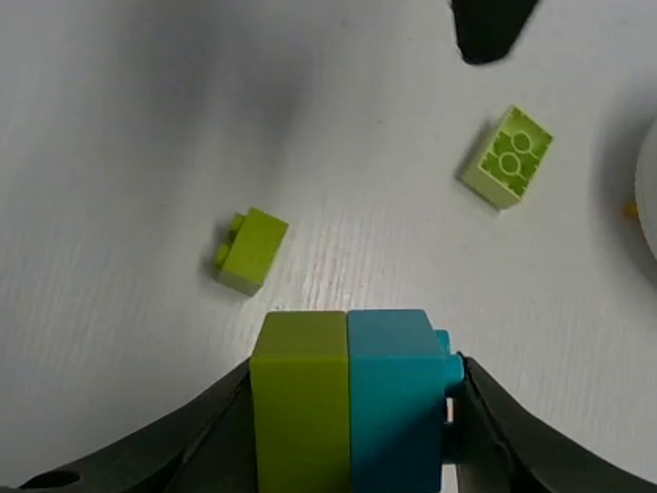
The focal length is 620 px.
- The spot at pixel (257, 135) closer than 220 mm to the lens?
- no
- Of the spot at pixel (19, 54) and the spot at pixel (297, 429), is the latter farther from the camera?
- no
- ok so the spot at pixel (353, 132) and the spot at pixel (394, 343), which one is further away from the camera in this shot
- the spot at pixel (353, 132)
